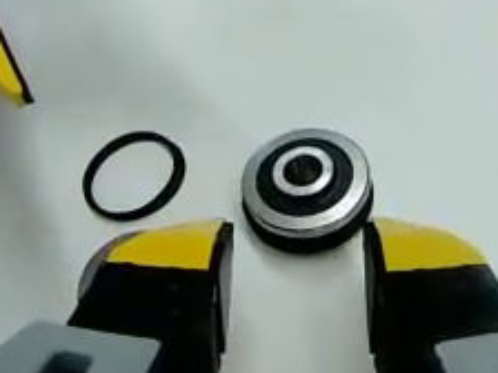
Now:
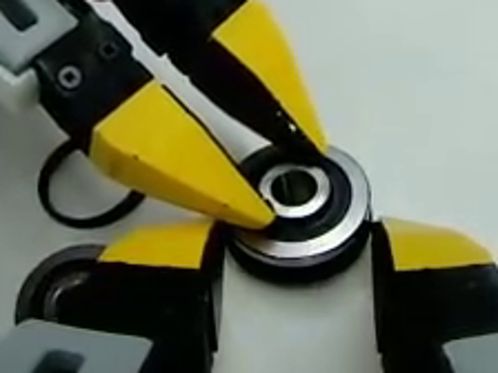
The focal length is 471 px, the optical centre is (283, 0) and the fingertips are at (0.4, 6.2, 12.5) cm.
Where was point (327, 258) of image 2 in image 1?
[333, 229]
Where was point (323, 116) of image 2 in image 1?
[327, 104]
